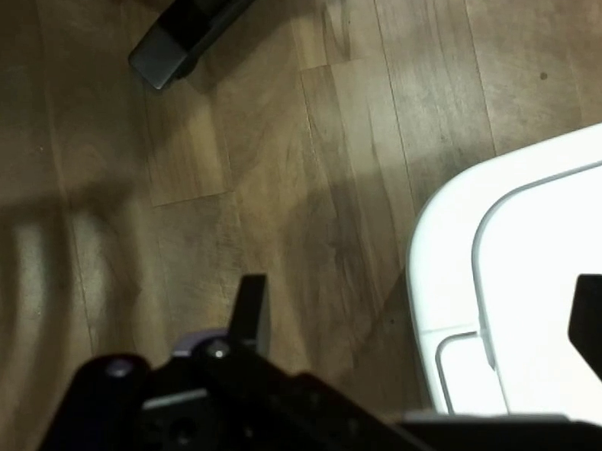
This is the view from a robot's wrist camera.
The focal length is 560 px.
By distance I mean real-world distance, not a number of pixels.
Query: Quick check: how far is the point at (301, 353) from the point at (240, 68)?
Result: approx. 520 mm
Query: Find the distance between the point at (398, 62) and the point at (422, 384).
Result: approx. 559 mm
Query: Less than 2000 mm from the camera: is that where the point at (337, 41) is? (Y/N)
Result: Y
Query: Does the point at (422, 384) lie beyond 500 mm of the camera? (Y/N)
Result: Y
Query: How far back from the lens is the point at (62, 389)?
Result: approx. 1027 mm
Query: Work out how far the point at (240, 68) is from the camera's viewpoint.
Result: approx. 1020 mm
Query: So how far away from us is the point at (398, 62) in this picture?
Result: approx. 979 mm
